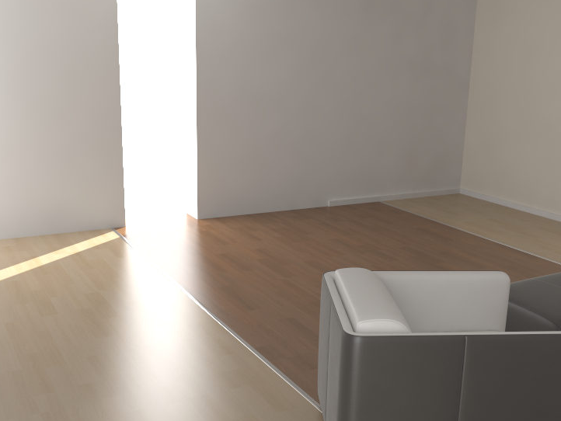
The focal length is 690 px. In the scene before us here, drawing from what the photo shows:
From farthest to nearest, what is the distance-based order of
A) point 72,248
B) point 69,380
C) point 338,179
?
point 338,179
point 72,248
point 69,380

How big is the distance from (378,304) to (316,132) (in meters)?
4.68

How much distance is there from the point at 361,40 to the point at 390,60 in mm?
435

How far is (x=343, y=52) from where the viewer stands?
7124 millimetres

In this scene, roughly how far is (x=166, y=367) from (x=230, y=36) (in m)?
3.76

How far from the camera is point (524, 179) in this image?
24.3 ft

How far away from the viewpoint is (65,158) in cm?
605

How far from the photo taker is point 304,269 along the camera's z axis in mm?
5309

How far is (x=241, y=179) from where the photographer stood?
6884mm

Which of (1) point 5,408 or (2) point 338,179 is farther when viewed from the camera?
(2) point 338,179

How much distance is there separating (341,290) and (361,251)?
9.65 feet

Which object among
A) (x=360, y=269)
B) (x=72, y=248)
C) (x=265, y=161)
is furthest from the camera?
(x=265, y=161)

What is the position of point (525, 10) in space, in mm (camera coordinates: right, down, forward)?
(2589, -2113, 7212)

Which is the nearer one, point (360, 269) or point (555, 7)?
point (360, 269)

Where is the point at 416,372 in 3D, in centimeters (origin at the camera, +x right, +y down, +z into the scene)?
(50, 60, 250)

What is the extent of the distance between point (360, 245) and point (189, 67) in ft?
7.63

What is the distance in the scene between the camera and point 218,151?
670cm

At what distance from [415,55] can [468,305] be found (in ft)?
16.1

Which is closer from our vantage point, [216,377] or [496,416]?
[496,416]

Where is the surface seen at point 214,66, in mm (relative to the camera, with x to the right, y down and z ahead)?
(-607, -1340, 6504)

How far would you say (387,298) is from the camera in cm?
273

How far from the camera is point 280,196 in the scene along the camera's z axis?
23.4 feet

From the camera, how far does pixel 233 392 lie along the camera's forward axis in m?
3.39
